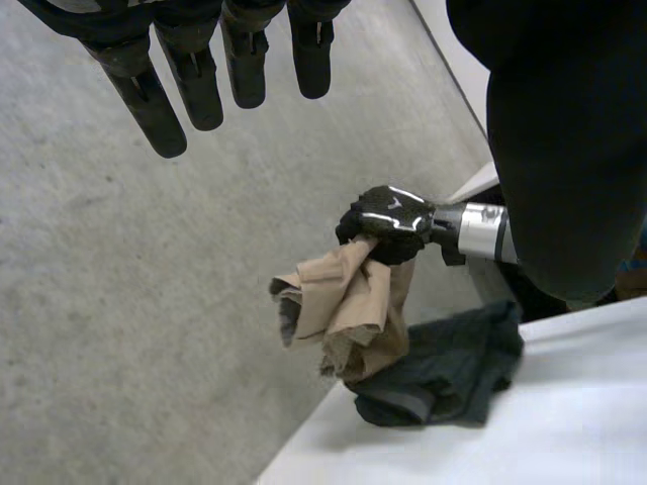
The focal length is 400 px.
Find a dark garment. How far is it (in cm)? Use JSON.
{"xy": [461, 359], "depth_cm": 52.8}
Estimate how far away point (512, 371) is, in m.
0.563
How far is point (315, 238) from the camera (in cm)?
103.9
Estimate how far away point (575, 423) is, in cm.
42.8
